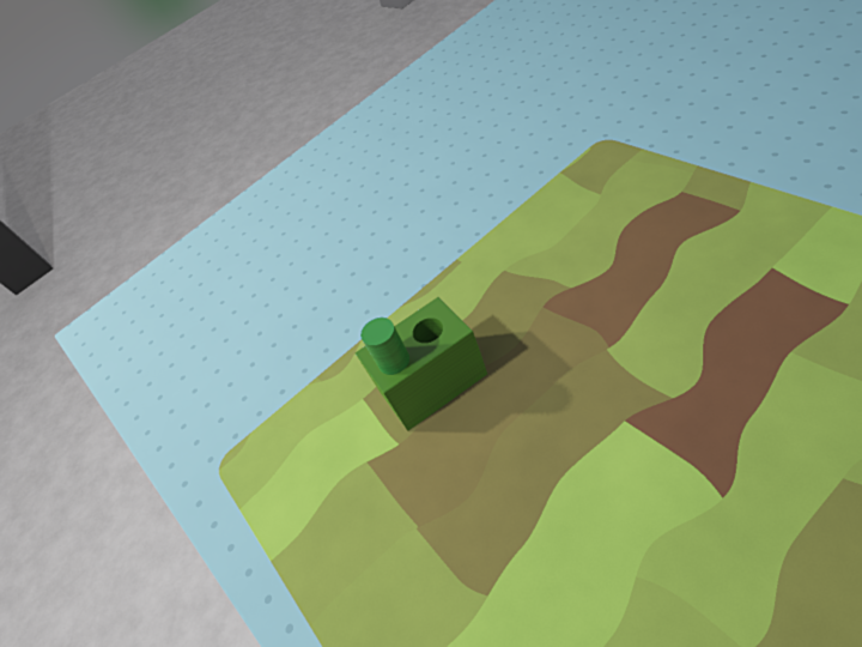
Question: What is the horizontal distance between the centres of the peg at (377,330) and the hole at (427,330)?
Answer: 3 cm

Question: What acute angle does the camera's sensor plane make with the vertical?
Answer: 48°

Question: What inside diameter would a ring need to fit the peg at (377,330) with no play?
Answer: 2 cm

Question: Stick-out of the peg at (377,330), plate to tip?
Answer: 3 cm

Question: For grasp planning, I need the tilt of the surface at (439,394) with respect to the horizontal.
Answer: 90°

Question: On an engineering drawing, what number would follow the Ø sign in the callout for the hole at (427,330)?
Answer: 2 cm

